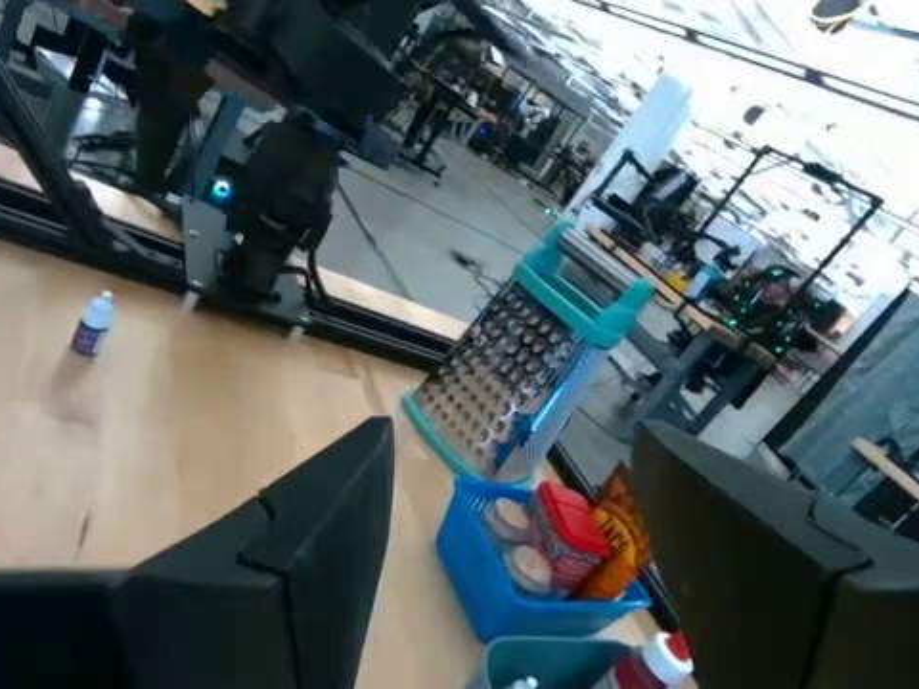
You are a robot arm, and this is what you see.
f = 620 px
Query: If the camera pans steadily, which direction, right or left, makes the bottle located at (96, 314) drop out of view soonest?
Result: right
Query: In pixel coordinates, is x of the white cap located at (663, 653) minus x of the bottle located at (96, 314) negative or positive?
Result: positive
